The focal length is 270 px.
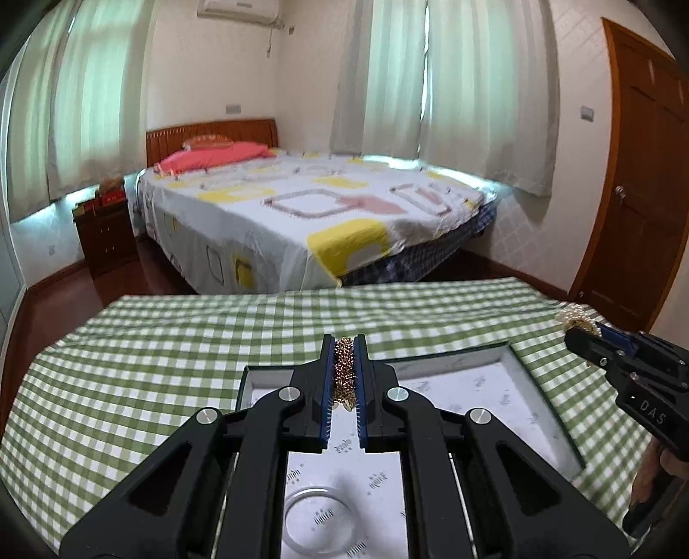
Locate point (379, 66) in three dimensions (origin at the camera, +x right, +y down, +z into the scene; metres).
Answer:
(0.243, -1.487, 1.414)

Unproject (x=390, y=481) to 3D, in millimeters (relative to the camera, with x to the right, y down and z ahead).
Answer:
(40, 182, 182)

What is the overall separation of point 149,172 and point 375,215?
6.254 ft

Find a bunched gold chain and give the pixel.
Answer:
(345, 372)

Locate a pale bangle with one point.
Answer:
[321, 527]

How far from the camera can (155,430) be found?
19.4 cm

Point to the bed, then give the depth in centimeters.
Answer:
[310, 215], 58.7 centimeters

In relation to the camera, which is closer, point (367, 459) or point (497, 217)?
point (367, 459)

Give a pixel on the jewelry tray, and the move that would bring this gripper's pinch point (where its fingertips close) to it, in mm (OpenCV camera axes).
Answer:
(495, 387), offset (188, 103, 140)

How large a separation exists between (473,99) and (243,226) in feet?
4.920

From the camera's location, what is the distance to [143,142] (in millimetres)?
1409

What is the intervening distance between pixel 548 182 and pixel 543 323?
4.170ft

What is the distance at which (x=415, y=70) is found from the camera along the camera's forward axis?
4.278 feet

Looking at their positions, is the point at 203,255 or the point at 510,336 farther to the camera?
the point at 203,255

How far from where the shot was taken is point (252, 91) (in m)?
2.071

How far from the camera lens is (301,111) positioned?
7.084 feet

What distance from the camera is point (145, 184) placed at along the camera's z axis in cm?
130.4

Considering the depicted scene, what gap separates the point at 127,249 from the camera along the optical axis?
1.449m

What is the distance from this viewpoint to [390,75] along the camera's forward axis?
4.676 feet

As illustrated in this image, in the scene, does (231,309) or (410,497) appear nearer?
(410,497)

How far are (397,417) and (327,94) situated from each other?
2461 mm

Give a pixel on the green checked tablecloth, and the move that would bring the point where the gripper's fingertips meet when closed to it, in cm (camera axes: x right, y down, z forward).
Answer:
[172,366], offset (-22.1, 8.0, 14.5)
